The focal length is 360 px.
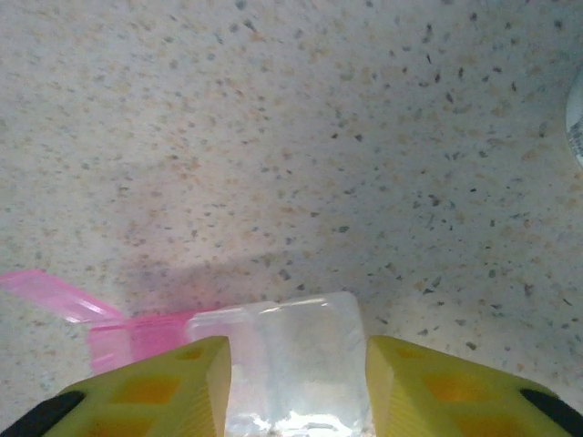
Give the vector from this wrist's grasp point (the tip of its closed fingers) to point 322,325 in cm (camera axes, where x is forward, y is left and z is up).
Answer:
(2.3, -0.8, 0.1)

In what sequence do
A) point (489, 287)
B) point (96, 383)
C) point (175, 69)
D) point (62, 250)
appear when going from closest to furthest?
point (96, 383)
point (489, 287)
point (175, 69)
point (62, 250)

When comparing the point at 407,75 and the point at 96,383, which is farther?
the point at 407,75

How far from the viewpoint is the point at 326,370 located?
0.117m

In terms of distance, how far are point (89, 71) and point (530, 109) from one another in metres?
0.190

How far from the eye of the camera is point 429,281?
0.364 feet

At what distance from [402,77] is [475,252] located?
5.9cm

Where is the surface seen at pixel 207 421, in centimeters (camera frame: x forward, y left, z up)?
(7.2, 1.7, -4.1)

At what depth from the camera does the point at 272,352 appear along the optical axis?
11.6cm

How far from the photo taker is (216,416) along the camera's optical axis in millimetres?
80

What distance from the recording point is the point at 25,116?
0.657 ft

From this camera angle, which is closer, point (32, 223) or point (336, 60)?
point (336, 60)

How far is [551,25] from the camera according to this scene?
96 millimetres

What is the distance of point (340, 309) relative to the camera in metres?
0.117

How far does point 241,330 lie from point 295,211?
0.149ft

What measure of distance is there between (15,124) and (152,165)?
4.41 inches

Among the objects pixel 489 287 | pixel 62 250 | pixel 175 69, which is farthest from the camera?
pixel 62 250

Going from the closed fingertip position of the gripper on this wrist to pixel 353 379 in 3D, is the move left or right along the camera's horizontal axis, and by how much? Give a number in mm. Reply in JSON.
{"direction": "right", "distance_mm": 19}

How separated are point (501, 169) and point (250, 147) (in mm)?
86

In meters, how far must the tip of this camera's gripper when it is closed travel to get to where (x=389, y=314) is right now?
0.038

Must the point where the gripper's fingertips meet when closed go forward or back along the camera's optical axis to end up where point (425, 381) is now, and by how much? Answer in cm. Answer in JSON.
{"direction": "back", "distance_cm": 2.5}

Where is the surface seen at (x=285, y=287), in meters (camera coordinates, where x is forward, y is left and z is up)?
(0.132, 0.003, -0.024)

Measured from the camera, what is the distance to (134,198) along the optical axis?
0.165 m

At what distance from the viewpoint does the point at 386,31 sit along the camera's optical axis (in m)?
0.115

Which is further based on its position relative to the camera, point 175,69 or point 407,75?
point 175,69

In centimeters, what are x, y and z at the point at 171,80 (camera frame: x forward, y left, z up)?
(15.4, 5.3, 6.1)

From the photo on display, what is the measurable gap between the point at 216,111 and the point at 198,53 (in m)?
0.027
